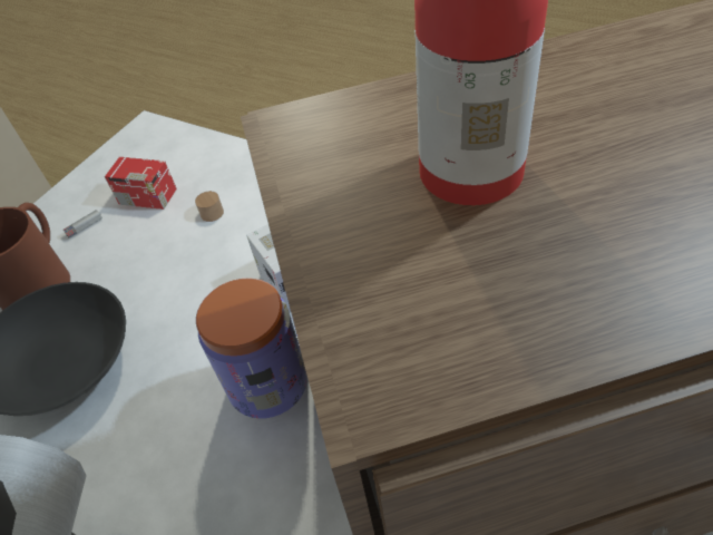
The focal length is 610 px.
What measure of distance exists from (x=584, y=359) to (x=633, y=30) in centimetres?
28.1

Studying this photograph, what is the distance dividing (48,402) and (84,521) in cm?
13.9

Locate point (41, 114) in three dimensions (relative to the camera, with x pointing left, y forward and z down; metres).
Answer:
(1.313, 2.559, -0.639)

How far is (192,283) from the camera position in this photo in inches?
29.14

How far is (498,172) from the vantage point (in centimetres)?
31.8

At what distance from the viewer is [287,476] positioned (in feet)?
1.874

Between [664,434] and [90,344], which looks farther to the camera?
[90,344]

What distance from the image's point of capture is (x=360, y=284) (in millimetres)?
306

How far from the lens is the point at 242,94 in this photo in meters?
2.507

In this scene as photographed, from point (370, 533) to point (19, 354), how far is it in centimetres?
53.7

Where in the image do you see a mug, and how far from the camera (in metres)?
(28, 255), 0.685 metres

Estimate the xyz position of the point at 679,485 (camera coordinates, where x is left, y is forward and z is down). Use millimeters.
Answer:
(-191, 363, 129)

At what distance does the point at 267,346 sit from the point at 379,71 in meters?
2.169

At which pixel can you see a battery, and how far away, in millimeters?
[82, 223], 813 millimeters

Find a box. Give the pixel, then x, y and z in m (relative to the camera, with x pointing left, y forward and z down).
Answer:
(140, 182), at (0.281, 0.800, -0.111)

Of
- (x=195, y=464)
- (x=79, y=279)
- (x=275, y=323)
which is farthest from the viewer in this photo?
(x=79, y=279)

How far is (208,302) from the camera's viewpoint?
55.1 cm

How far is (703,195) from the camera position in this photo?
32.2 centimetres

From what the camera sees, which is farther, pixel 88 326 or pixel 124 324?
pixel 88 326

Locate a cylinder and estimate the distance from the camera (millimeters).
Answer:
(210,206), 789 millimeters

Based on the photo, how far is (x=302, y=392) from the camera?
617mm
